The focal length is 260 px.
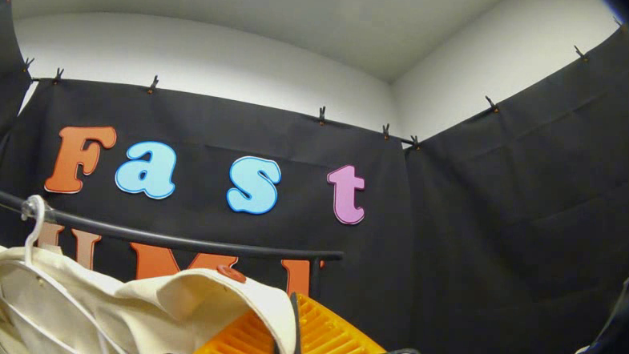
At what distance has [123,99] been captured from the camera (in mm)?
847

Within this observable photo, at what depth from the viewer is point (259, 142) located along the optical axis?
104.4cm

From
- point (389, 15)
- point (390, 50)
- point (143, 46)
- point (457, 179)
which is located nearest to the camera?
point (457, 179)

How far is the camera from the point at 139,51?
4.387 ft

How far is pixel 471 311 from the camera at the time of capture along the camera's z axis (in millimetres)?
756

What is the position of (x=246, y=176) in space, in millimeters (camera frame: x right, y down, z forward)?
(-261, -1, 959)

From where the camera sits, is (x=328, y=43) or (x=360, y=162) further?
(x=328, y=43)

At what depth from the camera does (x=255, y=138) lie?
1.05 meters

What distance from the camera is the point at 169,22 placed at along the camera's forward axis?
1.52 m

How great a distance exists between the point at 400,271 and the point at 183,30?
2.40 m

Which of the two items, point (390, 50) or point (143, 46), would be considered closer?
point (143, 46)

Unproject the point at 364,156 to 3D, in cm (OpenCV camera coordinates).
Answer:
(25.0, -11.2, 123.7)

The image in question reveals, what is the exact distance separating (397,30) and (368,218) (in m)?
1.96

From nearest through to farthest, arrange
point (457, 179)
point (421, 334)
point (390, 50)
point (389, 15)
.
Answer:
point (421, 334) → point (457, 179) → point (389, 15) → point (390, 50)

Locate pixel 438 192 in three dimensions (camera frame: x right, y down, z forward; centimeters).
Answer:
(61.7, 8.8, 116.1)

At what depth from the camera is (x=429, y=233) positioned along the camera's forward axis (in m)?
1.10

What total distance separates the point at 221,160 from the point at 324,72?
1568 millimetres

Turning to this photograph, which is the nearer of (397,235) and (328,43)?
(397,235)

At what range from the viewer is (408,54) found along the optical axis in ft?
7.02

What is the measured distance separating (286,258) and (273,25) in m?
2.25

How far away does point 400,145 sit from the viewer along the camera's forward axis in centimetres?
138.4

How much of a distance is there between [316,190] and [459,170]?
2.328 feet

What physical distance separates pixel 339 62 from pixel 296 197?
1892 mm
